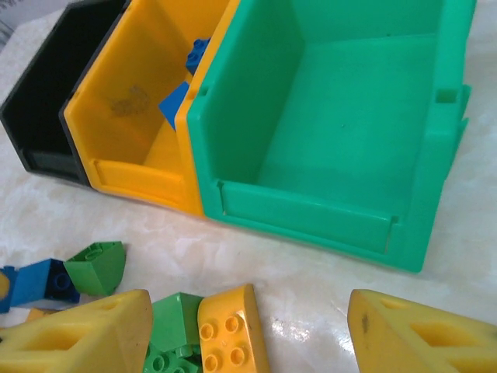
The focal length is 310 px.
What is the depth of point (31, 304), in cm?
23.3
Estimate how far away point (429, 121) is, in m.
0.108
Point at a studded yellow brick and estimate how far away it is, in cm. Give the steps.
Location: (233, 334)
Endpoints: (199, 337), (261, 327)
Span in pixels = √((261 − 199)² + (337 − 327)²) = 63 px
Real span ≈ 3.5 cm
Distance = focal length × real span ÷ span in pixels = 310 × 3.5 ÷ 63 = 17.2 cm
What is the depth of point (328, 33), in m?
0.238
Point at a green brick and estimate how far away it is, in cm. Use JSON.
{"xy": [174, 322], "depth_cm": 17.2}
